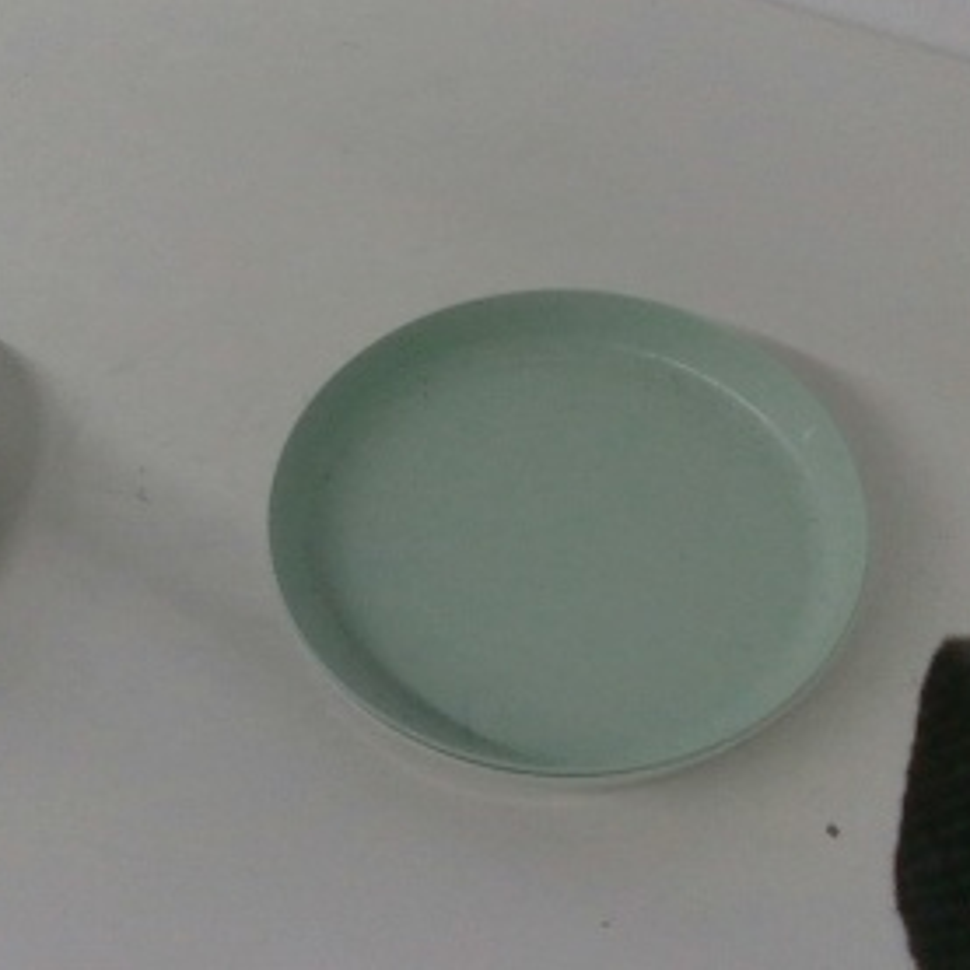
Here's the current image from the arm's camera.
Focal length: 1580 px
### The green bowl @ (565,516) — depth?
51.0 cm, roughly.

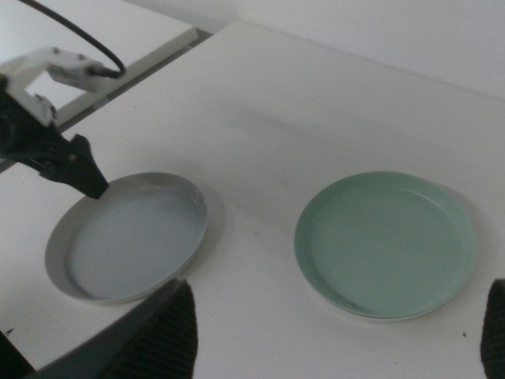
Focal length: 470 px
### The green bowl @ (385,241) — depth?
50.9 cm, roughly.

